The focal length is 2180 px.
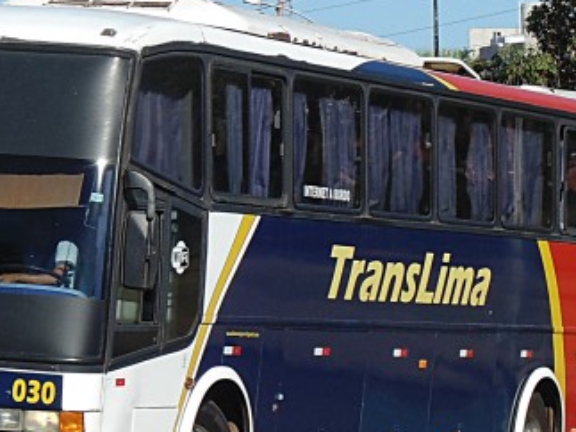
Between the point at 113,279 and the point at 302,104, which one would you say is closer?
the point at 113,279

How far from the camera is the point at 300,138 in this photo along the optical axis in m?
16.9

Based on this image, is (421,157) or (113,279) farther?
(421,157)

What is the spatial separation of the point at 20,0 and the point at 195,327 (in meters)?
3.19

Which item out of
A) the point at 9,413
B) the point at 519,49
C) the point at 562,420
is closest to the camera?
the point at 9,413

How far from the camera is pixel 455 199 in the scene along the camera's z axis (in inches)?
763

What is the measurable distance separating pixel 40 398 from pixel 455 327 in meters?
6.67

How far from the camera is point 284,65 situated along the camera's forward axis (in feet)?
54.9

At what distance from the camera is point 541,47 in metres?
45.2

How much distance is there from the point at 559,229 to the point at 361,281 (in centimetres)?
430

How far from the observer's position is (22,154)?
46.0 ft

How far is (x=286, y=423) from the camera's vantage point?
16.7 m

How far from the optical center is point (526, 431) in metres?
21.4

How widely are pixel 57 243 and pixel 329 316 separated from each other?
399 centimetres

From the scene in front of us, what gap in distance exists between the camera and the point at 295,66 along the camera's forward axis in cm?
1691

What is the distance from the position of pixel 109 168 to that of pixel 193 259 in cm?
144

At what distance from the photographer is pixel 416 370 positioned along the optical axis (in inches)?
748

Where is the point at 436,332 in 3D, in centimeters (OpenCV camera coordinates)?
(131, 103, 1930)

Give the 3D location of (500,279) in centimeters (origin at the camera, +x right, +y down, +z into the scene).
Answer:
(197, 59, 2031)

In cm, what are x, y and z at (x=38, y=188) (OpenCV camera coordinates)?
(-161, -18, 1401)

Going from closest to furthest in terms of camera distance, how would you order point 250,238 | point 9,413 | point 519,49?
1. point 9,413
2. point 250,238
3. point 519,49

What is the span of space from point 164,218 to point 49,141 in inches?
45.8

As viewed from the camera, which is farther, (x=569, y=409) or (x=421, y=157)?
(x=569, y=409)
